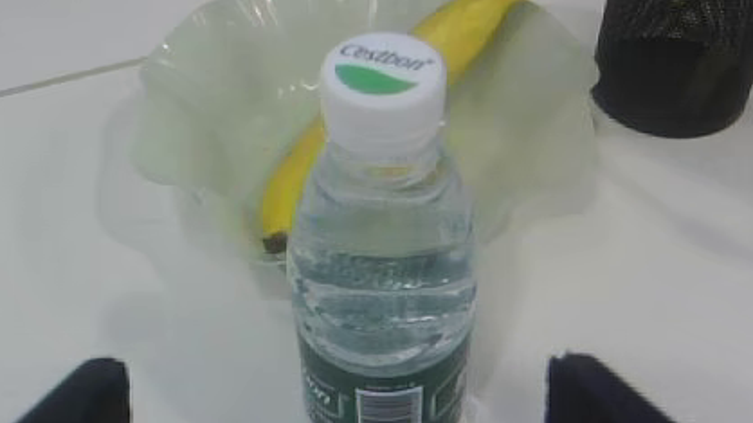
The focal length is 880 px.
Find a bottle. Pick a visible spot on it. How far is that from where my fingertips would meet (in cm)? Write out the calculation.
Where the fingertips would meet: at (338, 417), depth ≈ 12.0 cm
Bottle: at (382, 285), depth ≈ 25.0 cm
Ahead = object depth - fingertip depth = 25.0 - 12.0 = 13.0 cm
Right of the fingertips ≈ 1.5 cm
Down from the fingertips ≈ -0.3 cm
Straight-line distance = √(ahead² + right² + down²) = √(13.0² + 1.5² + (-0.3)²) = 13.1 cm
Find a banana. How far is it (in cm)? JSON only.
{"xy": [458, 29], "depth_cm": 44.0}
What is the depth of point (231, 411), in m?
0.355
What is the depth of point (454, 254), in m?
0.255
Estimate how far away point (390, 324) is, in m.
0.257
